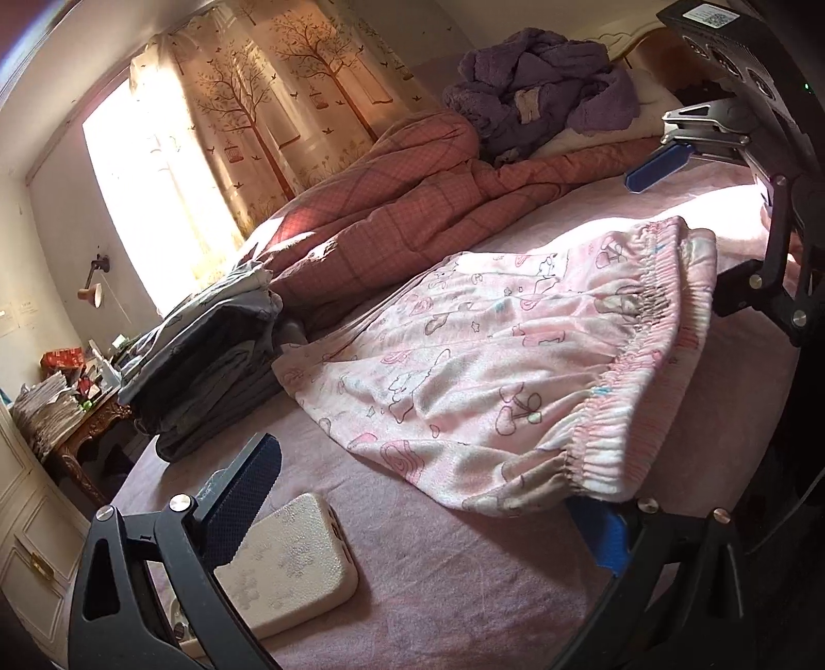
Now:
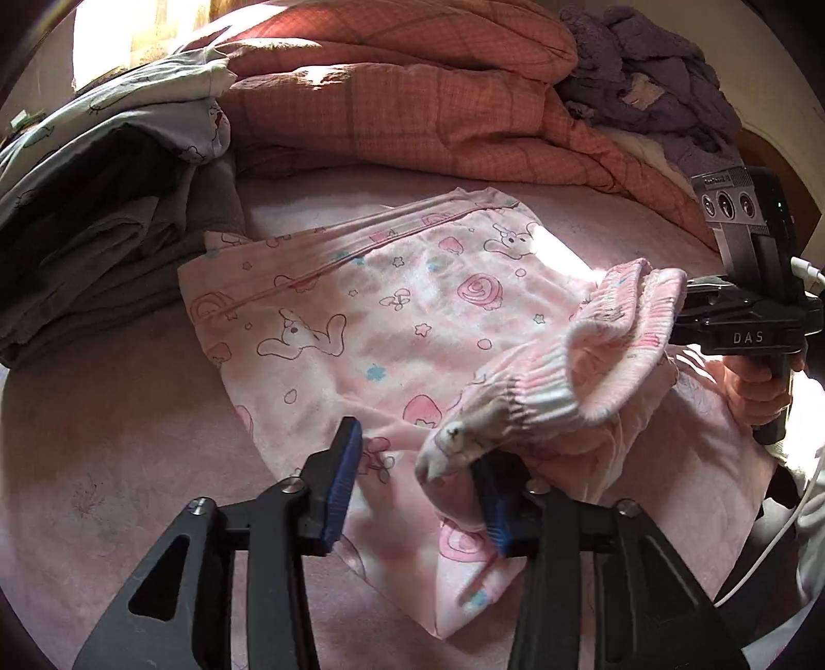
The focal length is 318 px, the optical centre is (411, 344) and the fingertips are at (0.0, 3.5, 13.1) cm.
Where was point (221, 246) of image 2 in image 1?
[290, 348]
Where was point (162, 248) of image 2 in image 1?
[263, 364]
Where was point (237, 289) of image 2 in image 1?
[303, 365]
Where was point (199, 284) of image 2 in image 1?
[282, 367]
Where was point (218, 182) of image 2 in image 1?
[289, 330]
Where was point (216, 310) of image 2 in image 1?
[292, 375]
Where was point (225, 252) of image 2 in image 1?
[292, 350]
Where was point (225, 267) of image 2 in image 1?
[294, 356]
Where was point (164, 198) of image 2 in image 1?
[257, 340]
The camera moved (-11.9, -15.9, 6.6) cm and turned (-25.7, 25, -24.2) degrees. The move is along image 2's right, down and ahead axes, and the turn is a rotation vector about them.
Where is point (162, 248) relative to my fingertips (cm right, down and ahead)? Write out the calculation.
Match in image 1: (263, 364)
Lens distortion: too large to triangulate
Depth ≈ 16.2 cm
Right of the camera ≈ -17.3 cm
Down from the camera ≈ -6.7 cm
From the fingertips = (right, down, depth) - fingertips = (-17.3, -6.7, 16.2) - (0.0, 3.5, 13.1) = (-17.3, -10.2, 3.1) cm
Would closing now pinch that exact spot? no
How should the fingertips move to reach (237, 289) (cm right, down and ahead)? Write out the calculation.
Match in image 1: (303, 365)
Lens distortion: large, but it has little effect on this depth
Without the rotation = (303, 365) rotated by (25.7, -25, 24.2) degrees = (118, 88)
Disparity in y = 88 - 289 = -201 px
Pixels from centre = 88 - 344 = -256 px
Depth = (focal length · move down - pixels from centre · move ahead) / disparity = (318 · (-15.9) - (-256) · 6.6) / (-201) = (-5056.2 - (-1689.6)) / (-201) = -3366.6 / (-201) = 16.7 cm
Right of the camera ≈ -10.3 cm
Down from the camera ≈ -3.3 cm
From the fingertips = (right, down, depth) - fingertips = (-10.3, -3.3, 16.7) - (0.0, 3.5, 13.1) = (-10.3, -6.8, 3.6) cm
Would closing now pinch that exact spot? no
